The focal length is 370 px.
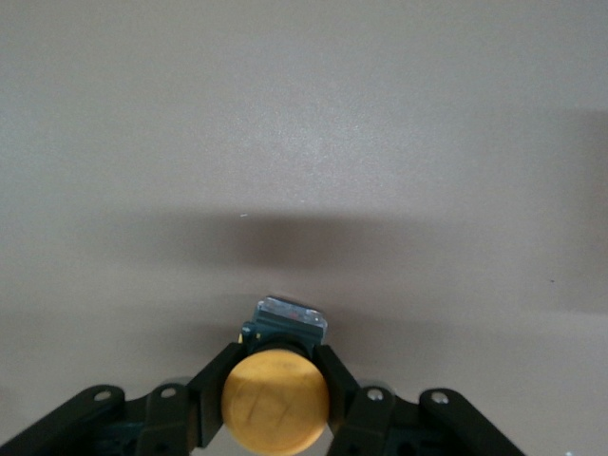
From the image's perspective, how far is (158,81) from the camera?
7.69 inches

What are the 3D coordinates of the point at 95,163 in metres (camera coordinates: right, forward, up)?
(-0.115, 0.199, 0.036)

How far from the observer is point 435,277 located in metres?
0.205

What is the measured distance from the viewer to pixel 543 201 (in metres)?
0.201

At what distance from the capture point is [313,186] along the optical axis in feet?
0.658

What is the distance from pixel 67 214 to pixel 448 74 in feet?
0.726

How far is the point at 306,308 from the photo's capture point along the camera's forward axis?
0.202m

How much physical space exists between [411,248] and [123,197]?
16.2 cm

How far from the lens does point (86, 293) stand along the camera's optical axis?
0.206m

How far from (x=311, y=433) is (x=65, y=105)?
0.203 m

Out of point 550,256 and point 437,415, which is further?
point 550,256

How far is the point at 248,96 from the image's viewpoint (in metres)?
0.196

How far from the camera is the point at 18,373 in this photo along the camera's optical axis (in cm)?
21.0

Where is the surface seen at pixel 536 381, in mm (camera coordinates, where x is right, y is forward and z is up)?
(133, 211, -88)

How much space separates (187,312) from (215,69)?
0.133m
